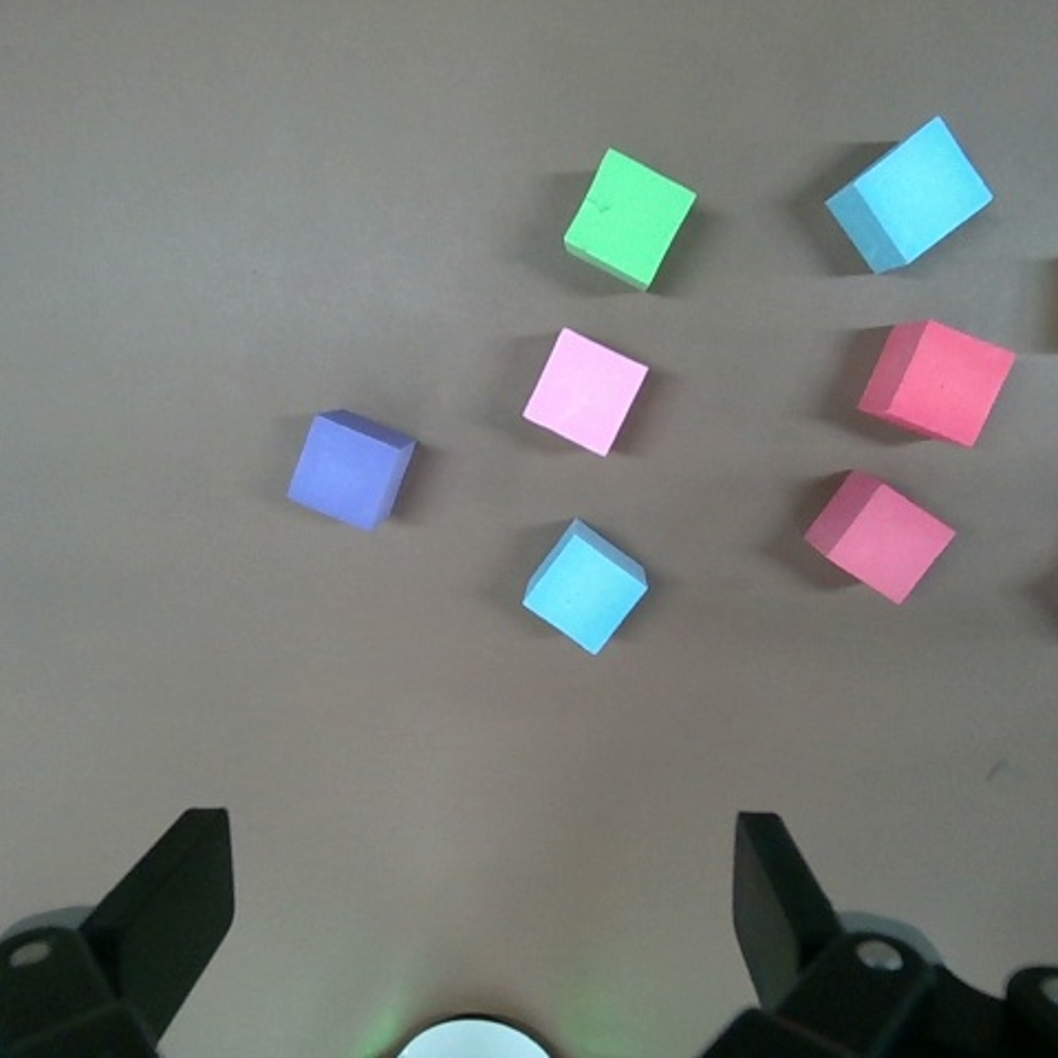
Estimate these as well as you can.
### With a horizontal ruler's zero at the left edge of the photo, which has the smaller reading, the red block seen at (937,380) or the green cube seen at (629,219)?
The green cube

### To widen the gap between the red block seen at (937,380) and the pink cube seen at (589,384) by moving only the red block seen at (937,380), should it be shoved left or right in the image?
Right

### Scanning upward from the bottom edge of the image, which of the red block seen at (937,380) or the green cube seen at (629,219) do you hit last?
The green cube

